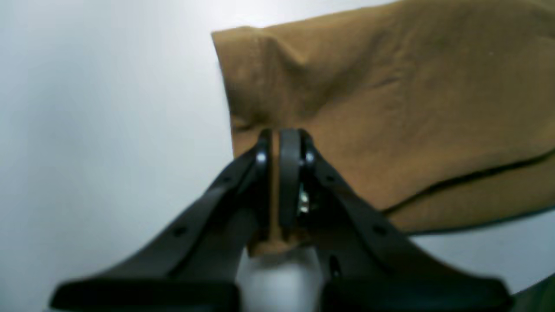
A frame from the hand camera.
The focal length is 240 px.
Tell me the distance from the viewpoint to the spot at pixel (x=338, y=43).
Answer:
It's roughly 129 mm from the lens.
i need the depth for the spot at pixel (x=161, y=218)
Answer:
Estimated at 135 mm.
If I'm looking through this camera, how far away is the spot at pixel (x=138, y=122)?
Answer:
Approximately 132 mm.
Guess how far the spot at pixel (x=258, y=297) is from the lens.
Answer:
It's 139 mm away.
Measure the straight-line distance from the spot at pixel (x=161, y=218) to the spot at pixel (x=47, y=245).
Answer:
Roughly 66 mm.
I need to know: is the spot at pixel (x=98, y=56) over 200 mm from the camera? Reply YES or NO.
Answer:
NO
